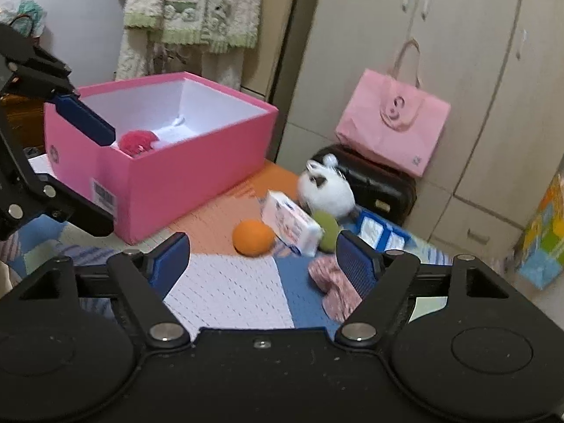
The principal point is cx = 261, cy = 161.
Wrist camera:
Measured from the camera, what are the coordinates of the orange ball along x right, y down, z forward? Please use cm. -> (-0.9, 8.0, 35.2)
